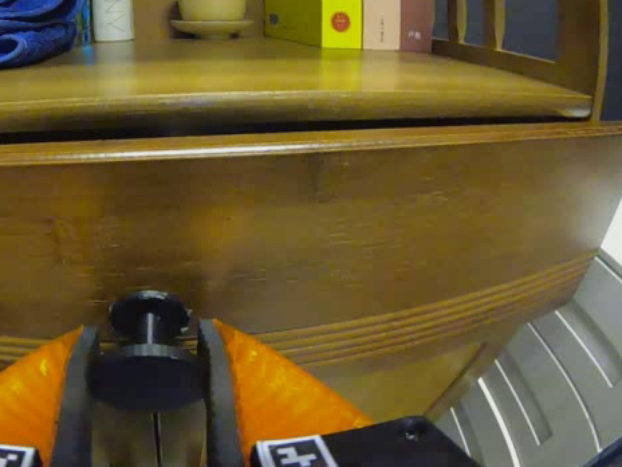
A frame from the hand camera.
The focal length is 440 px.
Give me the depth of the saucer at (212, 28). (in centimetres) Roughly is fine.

Looks like 39 centimetres.

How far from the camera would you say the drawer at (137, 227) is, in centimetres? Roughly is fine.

Around 14 centimetres.

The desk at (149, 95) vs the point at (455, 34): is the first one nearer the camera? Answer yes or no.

Yes.

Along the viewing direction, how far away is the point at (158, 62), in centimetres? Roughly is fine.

The point at (158, 62) sits about 24 centimetres away.

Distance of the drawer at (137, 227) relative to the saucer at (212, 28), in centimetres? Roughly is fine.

It comes to 35 centimetres.

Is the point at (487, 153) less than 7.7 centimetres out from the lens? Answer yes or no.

No.

